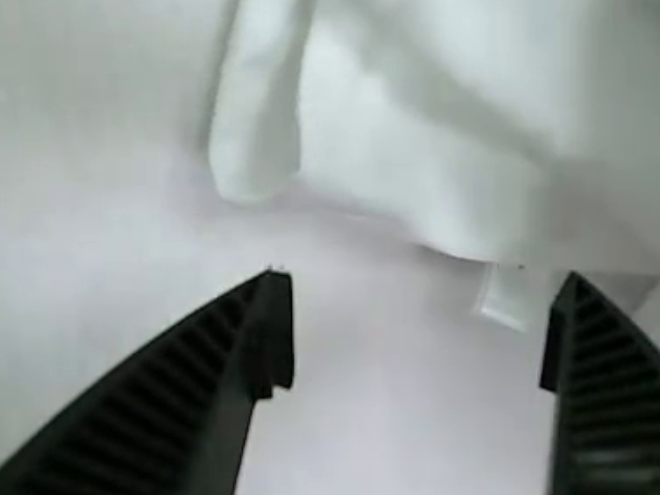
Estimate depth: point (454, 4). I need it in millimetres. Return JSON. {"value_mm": 157}
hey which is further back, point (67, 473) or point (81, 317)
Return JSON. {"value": "point (81, 317)"}
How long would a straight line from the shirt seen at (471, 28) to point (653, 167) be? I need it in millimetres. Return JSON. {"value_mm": 48}
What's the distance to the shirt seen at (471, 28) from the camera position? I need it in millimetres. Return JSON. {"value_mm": 159}
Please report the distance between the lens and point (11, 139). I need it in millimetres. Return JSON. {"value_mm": 169}
